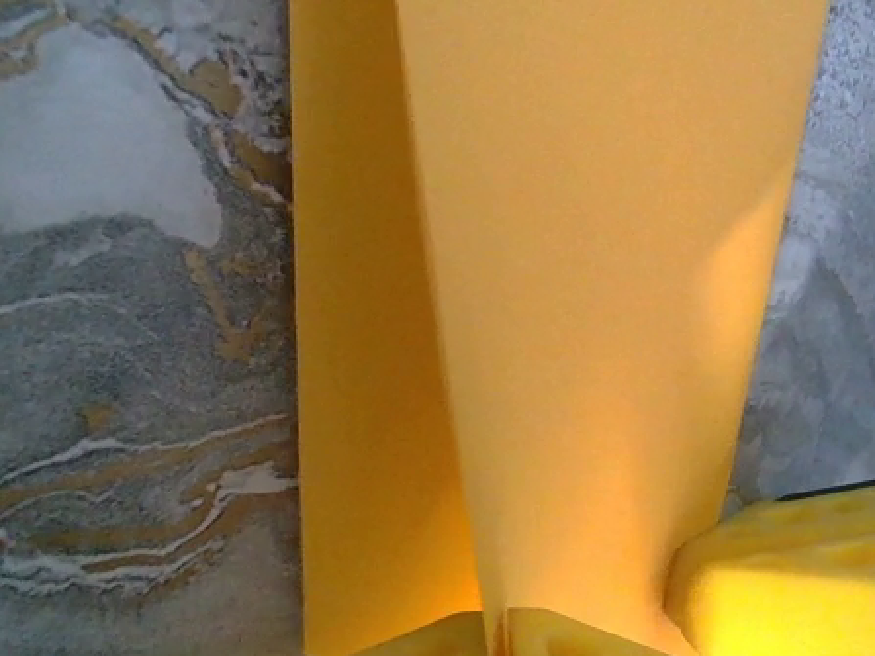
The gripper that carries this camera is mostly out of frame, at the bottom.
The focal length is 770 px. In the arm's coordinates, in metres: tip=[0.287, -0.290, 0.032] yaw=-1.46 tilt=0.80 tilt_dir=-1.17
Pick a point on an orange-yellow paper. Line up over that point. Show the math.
Orange-yellow paper: at (580, 169)
Going straight down, the gripper lands at: (429, 608)
Gap right in the image ≈ 0.029 m
Gap up in the image ≈ 0.057 m
Image right, in the arm's axes = (cos(yaw), sin(yaw)) = (cos(-1.46), sin(-1.46)) = (0.111, -0.994)
Image up, in the arm's axes = (-sin(yaw), cos(yaw)) = (0.994, 0.111)
Move = gap right × image right + gap up × image up = 0.029 × (0.111, -0.994) + 0.057 × (0.994, 0.111) = (0.060, -0.022) m
Target = tip + move = (0.287, -0.290) + (0.060, -0.022) = (0.347, -0.312) m
Length of the move = √(0.060² + (-0.022)²) = 0.064 m
Lined up before moving (within 0.02 m)? 0.064 ≥ 0.02, so no
